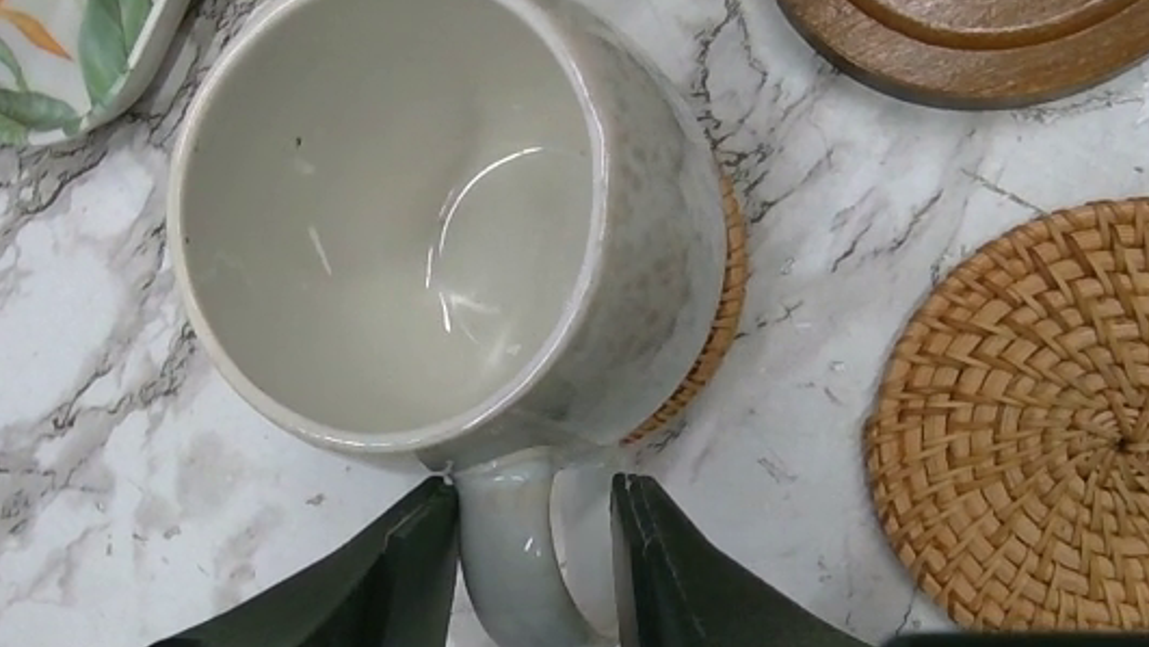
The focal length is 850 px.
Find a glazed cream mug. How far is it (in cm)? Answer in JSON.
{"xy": [448, 226], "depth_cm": 19.0}
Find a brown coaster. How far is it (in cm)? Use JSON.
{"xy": [1065, 427], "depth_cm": 18.4}
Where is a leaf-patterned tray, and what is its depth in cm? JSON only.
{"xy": [40, 59], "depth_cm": 26.1}
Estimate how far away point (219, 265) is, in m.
0.15
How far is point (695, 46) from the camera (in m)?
0.21
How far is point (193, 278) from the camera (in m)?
0.14
